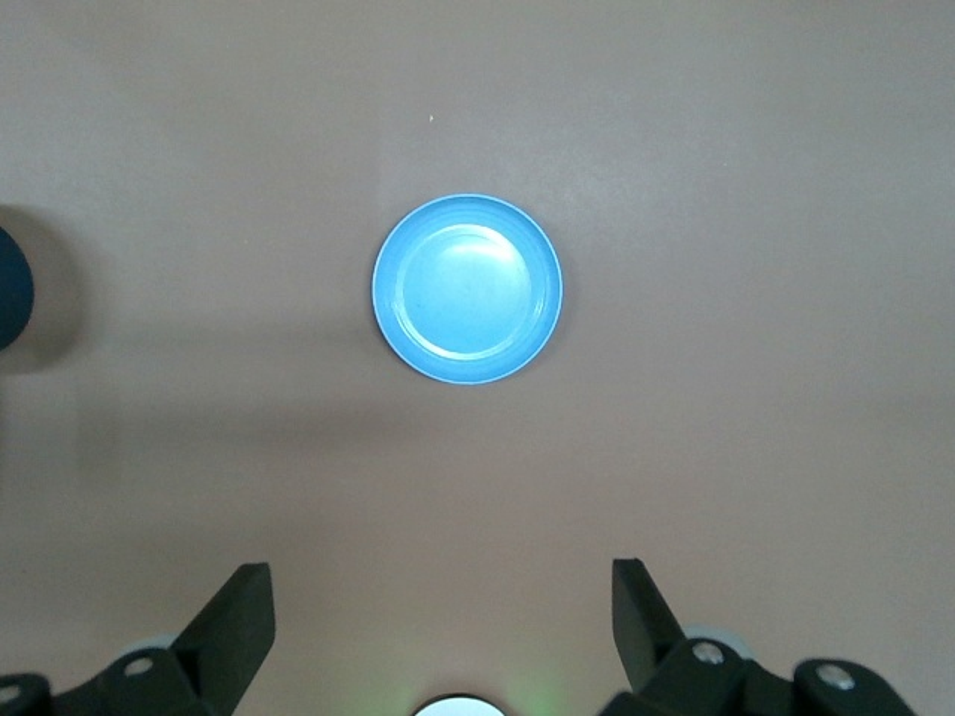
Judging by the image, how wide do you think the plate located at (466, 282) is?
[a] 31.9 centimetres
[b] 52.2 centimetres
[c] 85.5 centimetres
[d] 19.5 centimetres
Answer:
d
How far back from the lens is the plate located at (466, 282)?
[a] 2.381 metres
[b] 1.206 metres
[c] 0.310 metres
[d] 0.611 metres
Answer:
d
